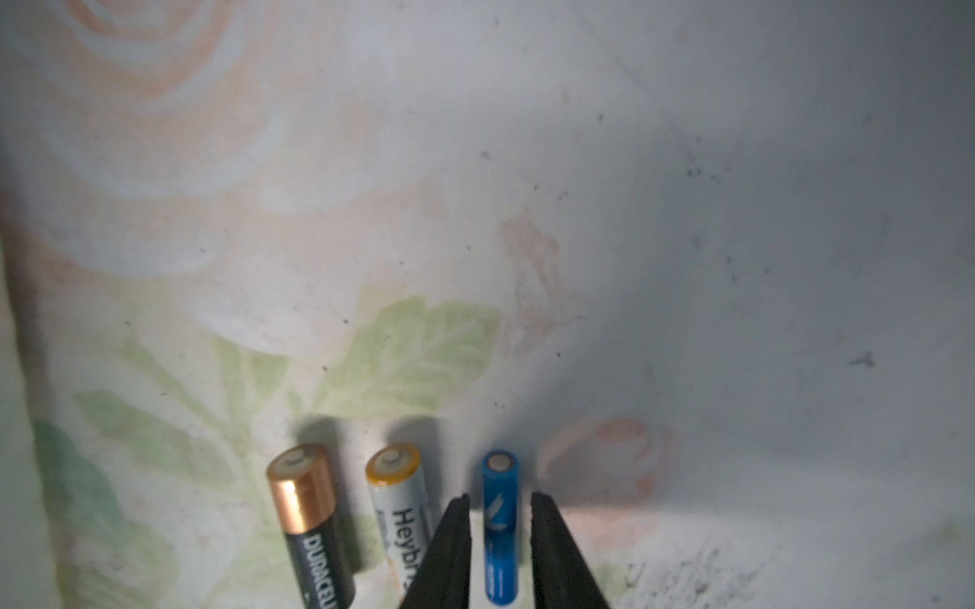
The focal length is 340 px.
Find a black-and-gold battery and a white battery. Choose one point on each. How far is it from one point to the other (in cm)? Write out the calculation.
Black-and-gold battery: pixel (299, 478), depth ≈ 8.7 cm
White battery: pixel (394, 468), depth ≈ 8.8 cm
Difference across the image ≈ 2.4 cm
Depth difference = 8.8 − 8.7 = 0.1 cm
Straight-line distance = √(difference across the image² + depth difference²) = √(2.4² + 0.1²) = 2.4 cm
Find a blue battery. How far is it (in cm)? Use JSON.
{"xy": [499, 468], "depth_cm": 9.2}
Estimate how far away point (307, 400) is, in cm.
9.3
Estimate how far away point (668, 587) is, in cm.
10.7
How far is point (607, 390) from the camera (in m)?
0.090
